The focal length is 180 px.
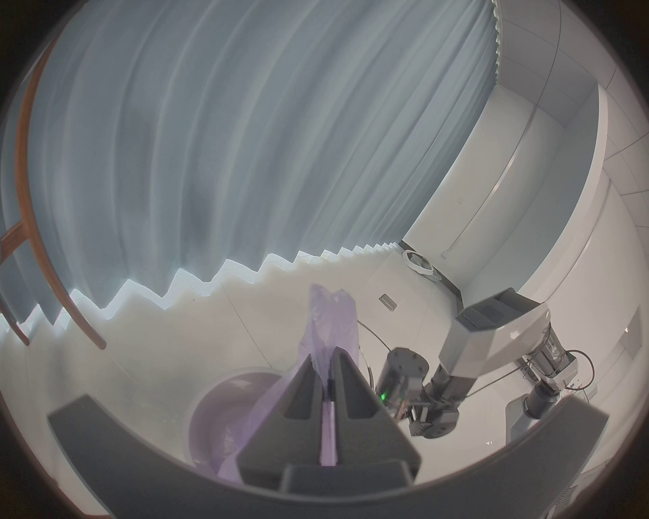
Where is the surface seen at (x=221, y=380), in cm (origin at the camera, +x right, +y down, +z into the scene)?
(-15.2, 17.9, 20.6)

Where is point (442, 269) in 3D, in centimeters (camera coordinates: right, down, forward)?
(143.8, 11.1, 188.2)

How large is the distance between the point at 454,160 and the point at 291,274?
195.4 centimetres

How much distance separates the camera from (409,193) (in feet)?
4.13

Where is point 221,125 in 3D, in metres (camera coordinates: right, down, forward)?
(-0.217, -0.284, 0.280)

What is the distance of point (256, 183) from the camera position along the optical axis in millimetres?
495

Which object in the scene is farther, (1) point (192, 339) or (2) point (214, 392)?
(1) point (192, 339)

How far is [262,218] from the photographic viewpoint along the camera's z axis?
1.881 ft

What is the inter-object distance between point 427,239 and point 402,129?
4.983ft

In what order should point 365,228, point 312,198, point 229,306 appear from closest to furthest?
point 229,306, point 312,198, point 365,228

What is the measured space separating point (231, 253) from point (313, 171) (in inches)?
17.69

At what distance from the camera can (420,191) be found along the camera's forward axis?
137.3 centimetres

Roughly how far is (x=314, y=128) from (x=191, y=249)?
0.52 m

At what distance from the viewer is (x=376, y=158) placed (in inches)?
28.95

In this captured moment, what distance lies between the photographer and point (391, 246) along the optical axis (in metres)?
2.01

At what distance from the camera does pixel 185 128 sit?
0.25m

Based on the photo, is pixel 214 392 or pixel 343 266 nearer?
pixel 214 392

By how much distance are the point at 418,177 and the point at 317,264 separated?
1.01 metres

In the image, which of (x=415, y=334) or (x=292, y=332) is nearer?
(x=292, y=332)

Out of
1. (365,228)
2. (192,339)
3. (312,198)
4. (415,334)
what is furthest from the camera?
(365,228)

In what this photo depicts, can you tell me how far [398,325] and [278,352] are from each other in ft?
2.23

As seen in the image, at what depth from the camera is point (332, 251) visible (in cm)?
115.1

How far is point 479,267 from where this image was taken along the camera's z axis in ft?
5.35
